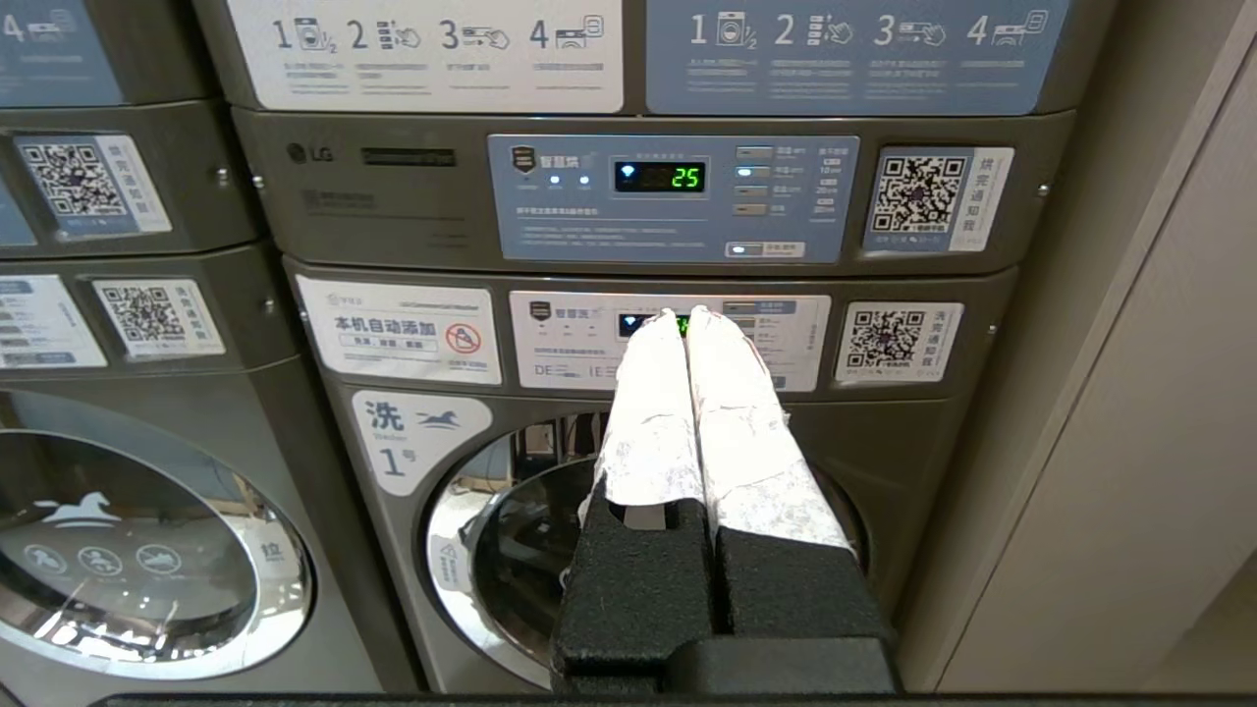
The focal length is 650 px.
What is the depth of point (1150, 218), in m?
0.501
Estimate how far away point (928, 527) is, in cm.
80.8
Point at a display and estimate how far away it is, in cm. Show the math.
Location: (659, 176)
Opposite edges: (615, 177), (704, 177)
Size in the image = 704 - 615 = 89 px
True size: about 6.9 cm
Depth = focal length * true size / size in the image = 650 * 6.9 / 89 = 50.4 cm
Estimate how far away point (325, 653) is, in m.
0.962
